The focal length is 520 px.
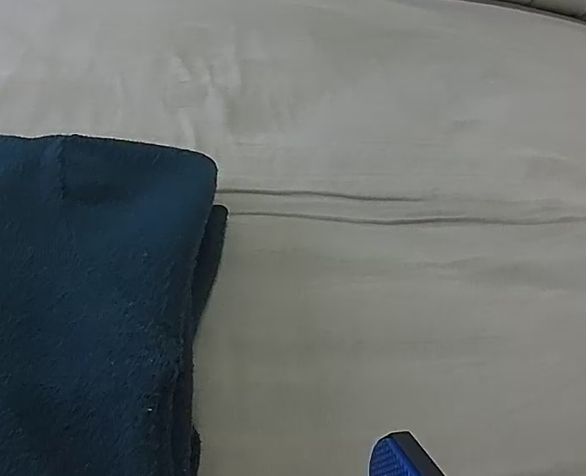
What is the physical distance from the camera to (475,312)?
18.8 centimetres

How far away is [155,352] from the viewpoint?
14.7 centimetres

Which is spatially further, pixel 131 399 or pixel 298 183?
pixel 298 183

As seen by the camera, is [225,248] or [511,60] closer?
[225,248]

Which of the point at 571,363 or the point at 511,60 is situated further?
the point at 511,60

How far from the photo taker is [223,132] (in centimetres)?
24.2

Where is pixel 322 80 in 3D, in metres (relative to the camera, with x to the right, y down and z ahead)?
(0.019, -0.089, 0.289)

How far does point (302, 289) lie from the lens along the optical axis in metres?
0.183

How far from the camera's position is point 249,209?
8.18 inches

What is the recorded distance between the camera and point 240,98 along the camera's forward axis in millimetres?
265

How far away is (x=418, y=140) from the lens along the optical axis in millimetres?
261

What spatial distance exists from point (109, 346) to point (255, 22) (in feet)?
0.868

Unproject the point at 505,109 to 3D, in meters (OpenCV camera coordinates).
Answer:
(0.135, -0.080, 0.303)

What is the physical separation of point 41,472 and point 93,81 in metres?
0.214

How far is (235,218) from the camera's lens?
0.203 meters

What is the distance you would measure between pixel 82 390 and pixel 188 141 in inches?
5.18
